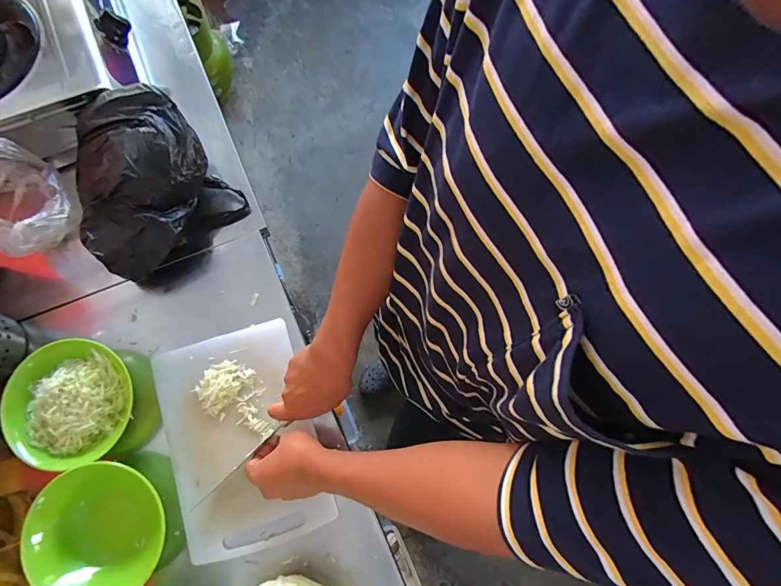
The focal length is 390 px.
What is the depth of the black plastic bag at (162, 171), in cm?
58.7
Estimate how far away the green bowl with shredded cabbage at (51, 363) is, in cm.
53.4
